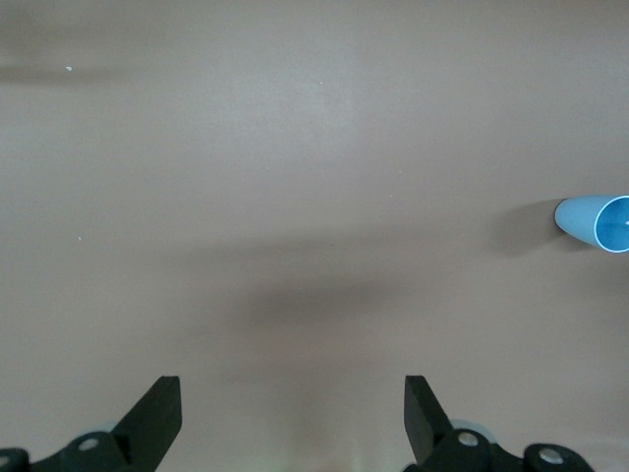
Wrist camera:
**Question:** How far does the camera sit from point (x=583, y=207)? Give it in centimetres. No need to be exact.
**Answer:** I'd estimate 55 centimetres.

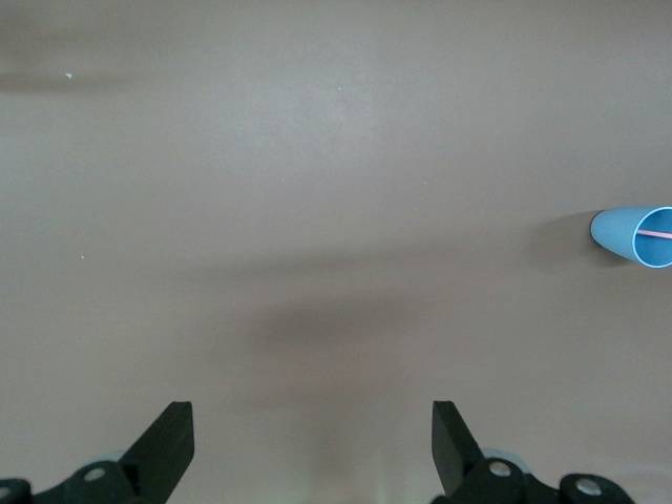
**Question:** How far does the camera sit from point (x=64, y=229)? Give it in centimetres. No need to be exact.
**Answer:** I'd estimate 57 centimetres.

